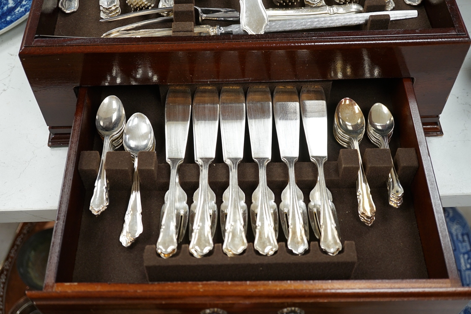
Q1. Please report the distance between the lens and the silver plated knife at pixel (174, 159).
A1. 864mm

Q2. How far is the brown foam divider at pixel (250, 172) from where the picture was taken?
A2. 854mm

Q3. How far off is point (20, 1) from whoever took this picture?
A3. 1105mm

